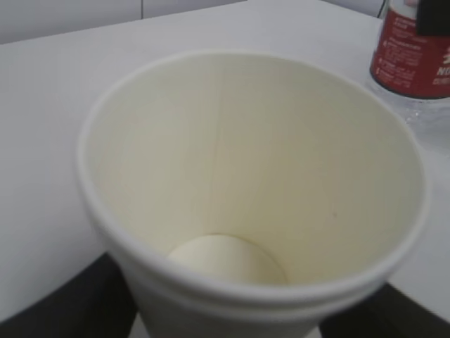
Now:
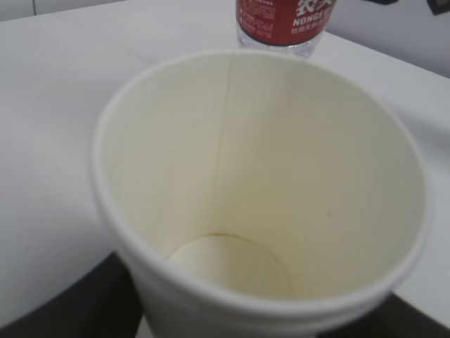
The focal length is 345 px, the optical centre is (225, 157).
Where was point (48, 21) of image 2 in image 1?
[152, 24]
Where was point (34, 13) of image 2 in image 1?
[141, 18]
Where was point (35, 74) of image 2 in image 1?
[142, 64]
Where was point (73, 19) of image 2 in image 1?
[172, 22]
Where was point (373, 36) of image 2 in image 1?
out of view
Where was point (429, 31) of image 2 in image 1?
out of view
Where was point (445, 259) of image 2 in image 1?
out of view
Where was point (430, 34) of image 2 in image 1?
out of view
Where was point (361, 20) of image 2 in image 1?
out of view
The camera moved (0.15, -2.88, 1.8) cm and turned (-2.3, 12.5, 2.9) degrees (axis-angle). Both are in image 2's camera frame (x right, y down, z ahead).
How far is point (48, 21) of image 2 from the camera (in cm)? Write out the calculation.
Same point in image 1: (152, 24)
Lens distortion: small
Without the rotation = (152, 24) rotated by (2.3, -12.5, -2.9) degrees = (58, 3)
Disparity in y = 3 - 21 = -18 px
Pixels from centre = 3 - 157 = -154 px
Depth = (focal length * move down - pixels from centre * move ahead) / disparity = (345 * (-2.88) - (-154) * 1.8) / (-18) = (-993.6 - (-277.2)) / (-18) = -716.4 / (-18) = 39.8 cm
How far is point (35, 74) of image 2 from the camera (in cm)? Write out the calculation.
Same point in image 1: (142, 64)
Lens distortion: small
Without the rotation = (142, 64) rotated by (2.3, -12.5, -2.9) degrees = (49, 47)
Disparity in y = 47 - 74 = -27 px
Pixels from centre = 47 - 157 = -110 px
Depth = (focal length * move down - pixels from centre * move ahead) / disparity = (345 * (-2.88) - (-110) * 1.8) / (-27) = (-993.6 - (-198)) / (-27) = -795.6 / (-27) = 29.5 cm
